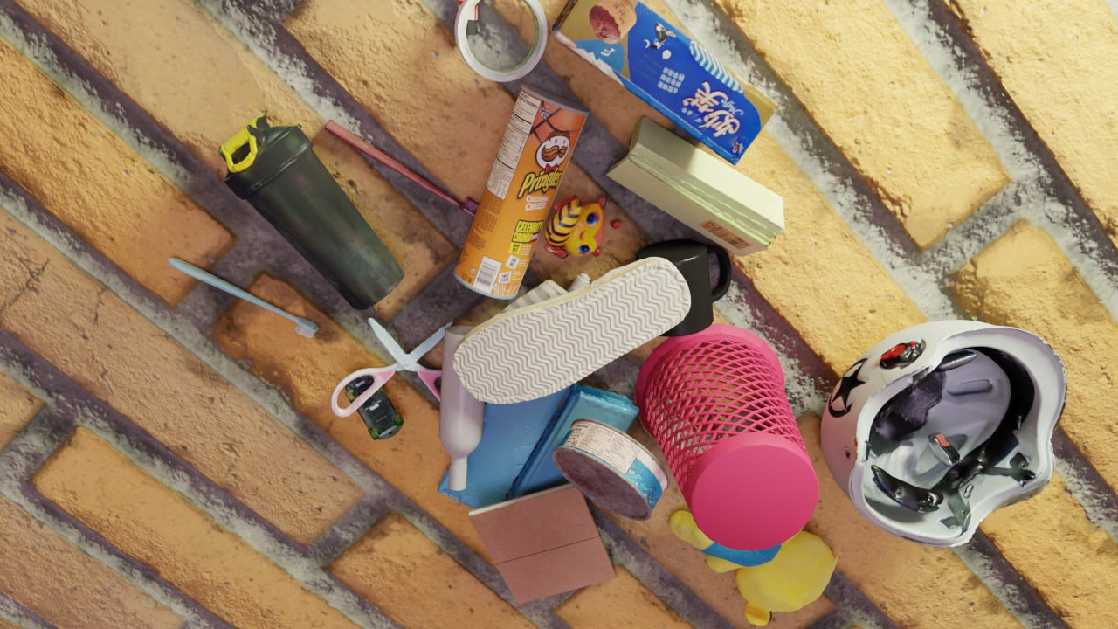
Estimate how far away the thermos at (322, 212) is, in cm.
85.0
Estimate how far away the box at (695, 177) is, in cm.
85.8
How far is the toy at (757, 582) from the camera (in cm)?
103.6
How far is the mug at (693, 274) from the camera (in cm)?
90.1
